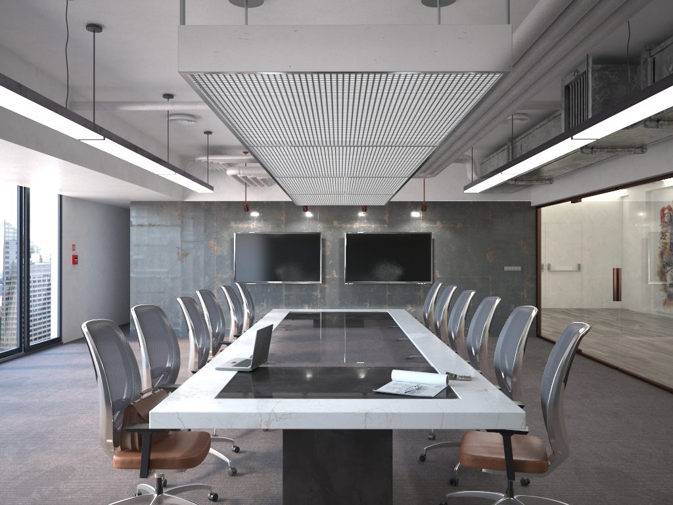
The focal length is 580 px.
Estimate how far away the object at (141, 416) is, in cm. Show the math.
Opposite edges: (140, 398), (140, 451)
Real size ≈ 30.5 cm
Size in pixels = 451 - 398 = 53 px
Distance from the camera = focal length × real size / size in pixels = 580 × 30.5 / 53 = 333.8 cm
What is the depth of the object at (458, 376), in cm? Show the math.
Opposite edges: (445, 373), (471, 378)
Real size ≈ 17.0 cm
Size in pixels = √((471 - 445)² + (378 - 373)²) = 26 px
Distance from the camera = focal length × real size / size in pixels = 580 × 17.0 / 26 = 379.2 cm
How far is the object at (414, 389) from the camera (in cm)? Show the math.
Opposite edges: (404, 392), (422, 386)
Real size ≈ 11.1 cm
Size in pixels = √((422 - 404)² + (392 - 386)²) = 19 px
Distance from the camera = focal length × real size / size in pixels = 580 × 11.1 / 19 = 338.8 cm
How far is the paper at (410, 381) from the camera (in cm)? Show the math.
Opposite edges: (374, 391), (447, 375)
Real size ≈ 44.3 cm
Size in pixels = √((447 - 374)² + (391 - 375)²) = 75 px
Distance from the camera = focal length × real size / size in pixels = 580 × 44.3 / 75 = 342.6 cm
